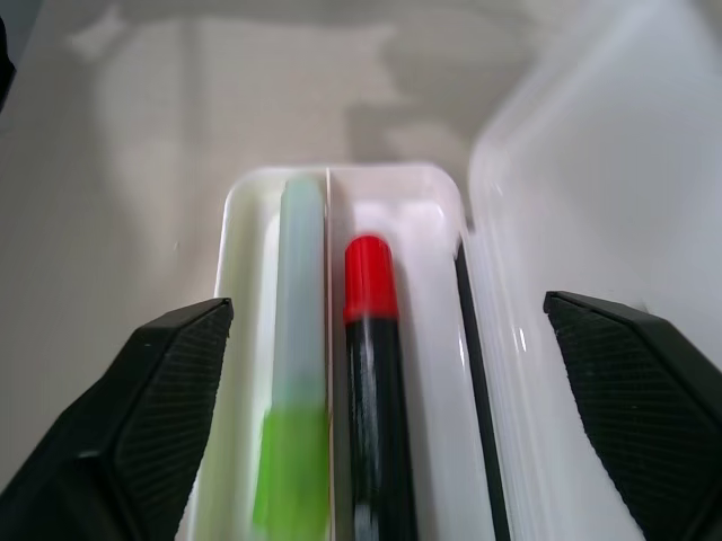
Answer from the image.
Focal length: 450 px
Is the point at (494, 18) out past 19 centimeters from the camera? Yes
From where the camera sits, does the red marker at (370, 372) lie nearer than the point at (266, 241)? Yes
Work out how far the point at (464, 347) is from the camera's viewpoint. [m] Roughly 0.171 meters.
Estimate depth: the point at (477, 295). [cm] Approximately 17.8 centimeters.
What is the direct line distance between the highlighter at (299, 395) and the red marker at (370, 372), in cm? Just about 2.5 centimeters.
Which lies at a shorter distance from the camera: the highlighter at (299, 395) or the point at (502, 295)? The highlighter at (299, 395), I think.
